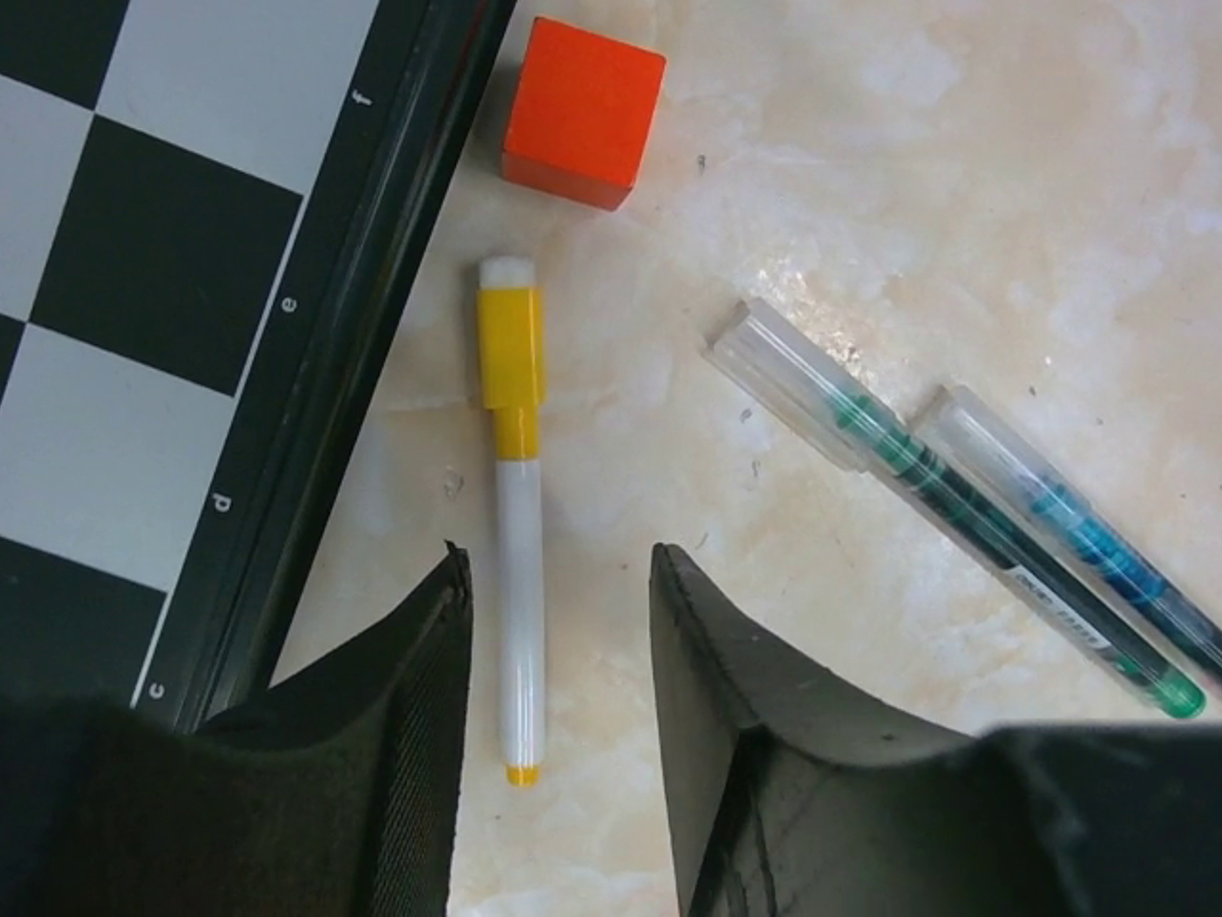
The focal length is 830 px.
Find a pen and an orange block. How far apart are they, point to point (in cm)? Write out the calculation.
Pen: at (510, 304), depth ≈ 16.4 cm
Orange block: at (590, 77), depth ≈ 14.7 cm
Offset across the image ≈ 4.1 cm
Depth offset = 16.4 − 14.7 = 1.7 cm
Total distance = √(offset across the image² + depth offset²) = √(4.1² + 1.7²) = 4.4 cm
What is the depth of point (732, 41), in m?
0.172
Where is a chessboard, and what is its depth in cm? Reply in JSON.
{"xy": [62, 176], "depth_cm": 13.1}
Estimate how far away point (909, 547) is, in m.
0.188
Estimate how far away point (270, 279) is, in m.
0.135
